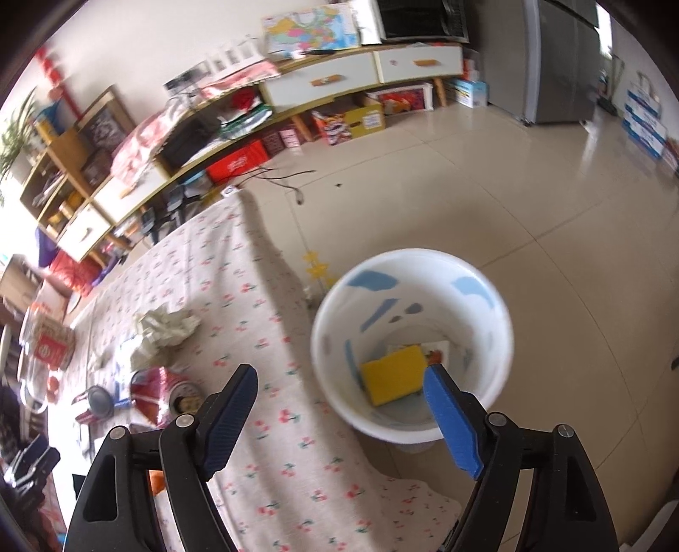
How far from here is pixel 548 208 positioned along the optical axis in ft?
2.00

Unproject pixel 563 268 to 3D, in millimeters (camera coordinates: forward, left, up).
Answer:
(511, -597, 81)

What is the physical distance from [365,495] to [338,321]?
174 mm

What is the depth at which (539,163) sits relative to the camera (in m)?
0.71

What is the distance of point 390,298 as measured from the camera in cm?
33.0

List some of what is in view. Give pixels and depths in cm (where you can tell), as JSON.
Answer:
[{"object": "white bin", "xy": [411, 339]}, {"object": "yellow packet", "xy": [394, 378], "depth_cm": 33.8}]

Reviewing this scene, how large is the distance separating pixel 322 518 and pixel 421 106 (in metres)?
1.50

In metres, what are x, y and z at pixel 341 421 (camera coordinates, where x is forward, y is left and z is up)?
(0.212, 0.000, -0.107)

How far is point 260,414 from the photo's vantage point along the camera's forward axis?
21.1cm

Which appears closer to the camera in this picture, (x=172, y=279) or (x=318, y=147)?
(x=172, y=279)

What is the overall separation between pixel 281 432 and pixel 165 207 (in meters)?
1.22

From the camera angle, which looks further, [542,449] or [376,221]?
[376,221]

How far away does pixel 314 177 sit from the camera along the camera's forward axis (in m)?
0.90

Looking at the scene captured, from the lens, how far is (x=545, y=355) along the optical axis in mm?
437

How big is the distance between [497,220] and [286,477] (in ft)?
2.50

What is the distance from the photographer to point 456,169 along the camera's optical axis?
766 mm

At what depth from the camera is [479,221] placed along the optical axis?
2.100 feet

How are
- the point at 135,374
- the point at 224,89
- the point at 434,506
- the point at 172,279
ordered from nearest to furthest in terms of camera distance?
the point at 135,374 → the point at 434,506 → the point at 172,279 → the point at 224,89
